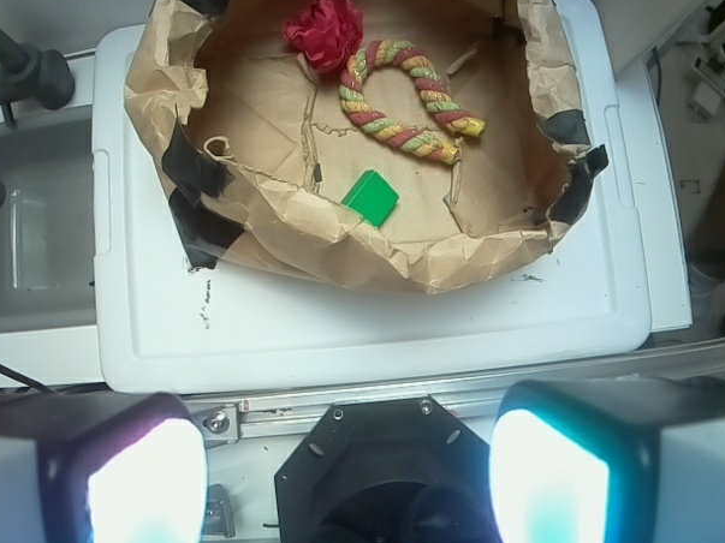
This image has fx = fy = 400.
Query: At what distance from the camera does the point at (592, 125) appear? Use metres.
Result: 0.311 m
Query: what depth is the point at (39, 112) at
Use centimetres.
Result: 30.1 cm
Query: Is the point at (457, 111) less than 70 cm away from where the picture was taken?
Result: yes
